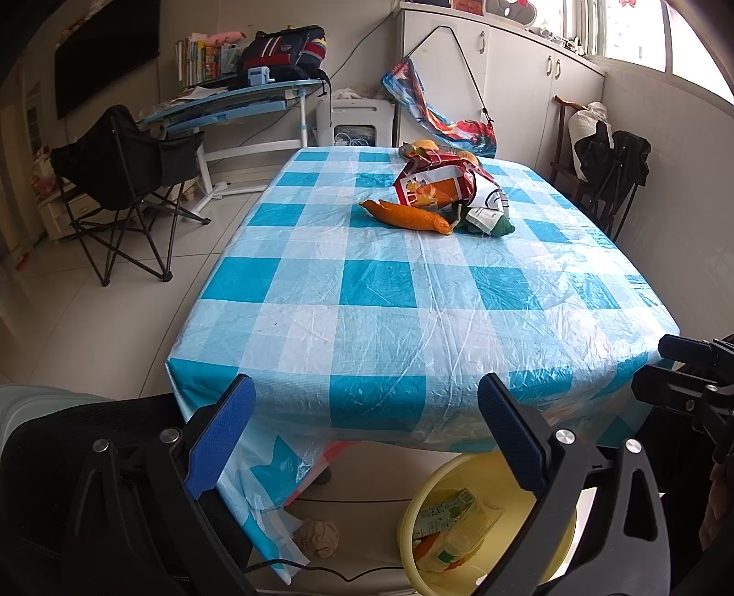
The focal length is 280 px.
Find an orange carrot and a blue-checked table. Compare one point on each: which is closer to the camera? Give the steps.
Orange carrot: at (407, 216), depth ≈ 26.2 cm
Blue-checked table: at (375, 321), depth ≈ 18.3 cm
Depths: 18.3 < 26.2
Closer to the camera: blue-checked table
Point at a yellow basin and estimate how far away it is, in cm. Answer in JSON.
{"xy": [416, 513], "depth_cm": 22.0}
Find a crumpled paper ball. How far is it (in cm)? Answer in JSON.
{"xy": [315, 536], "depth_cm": 34.0}
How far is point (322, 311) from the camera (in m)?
0.188
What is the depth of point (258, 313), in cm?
18.4
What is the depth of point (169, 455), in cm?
5.2
